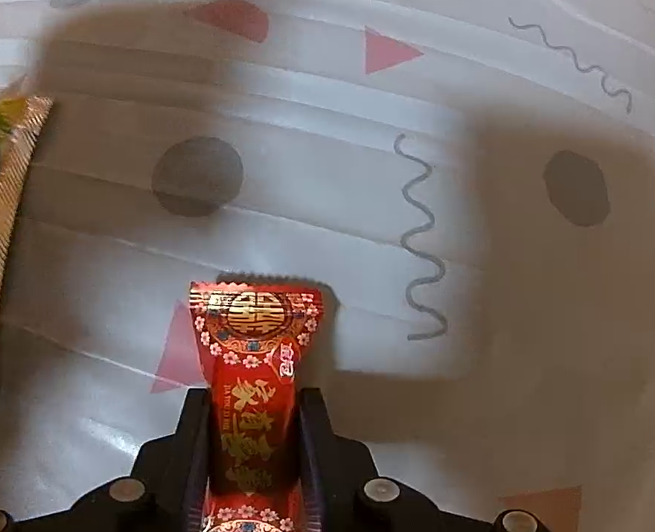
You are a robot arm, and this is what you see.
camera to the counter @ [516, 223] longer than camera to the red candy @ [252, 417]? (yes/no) yes
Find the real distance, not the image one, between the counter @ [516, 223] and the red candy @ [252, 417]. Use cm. about 10.1cm
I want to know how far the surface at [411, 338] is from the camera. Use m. about 0.127m
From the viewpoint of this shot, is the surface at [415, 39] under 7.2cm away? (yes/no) no
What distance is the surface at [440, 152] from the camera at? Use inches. about 5.8in
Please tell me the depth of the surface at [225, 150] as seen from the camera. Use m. about 0.142m
